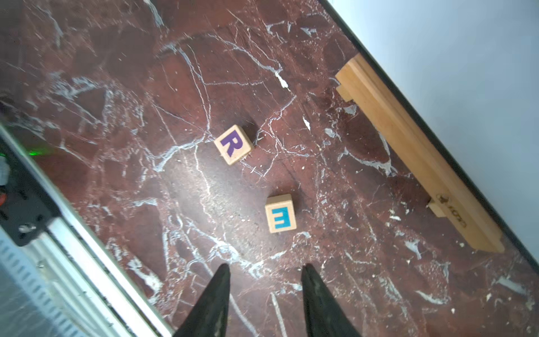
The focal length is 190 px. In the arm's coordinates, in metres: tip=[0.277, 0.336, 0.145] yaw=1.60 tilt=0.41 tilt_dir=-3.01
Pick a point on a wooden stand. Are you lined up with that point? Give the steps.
Wooden stand: at (362, 87)
Going straight down, the gripper lands at: (270, 212)
Error right in the picture ≈ 0.074 m
Error up in the picture ≈ 0.108 m
Picture right, in the arm's axes = (cos(yaw), sin(yaw)) = (cos(1.60), sin(1.60)) = (-0.029, 1.000)
Picture up, in the arm's axes = (-sin(yaw), cos(yaw)) = (-1.000, -0.029)
Move = error right * picture right + error up * picture up = 0.074 * (-0.029, 1.000) + 0.108 * (-1.000, -0.029) = (-0.110, 0.071) m
Target = tip + move = (0.277, 0.336) + (-0.110, 0.071) = (0.167, 0.407) m
Distance to move = sqrt((-0.110)^2 + 0.071^2) = 0.131 m
Lined up (within 0.02 m)? 0.131 >= 0.02, so no
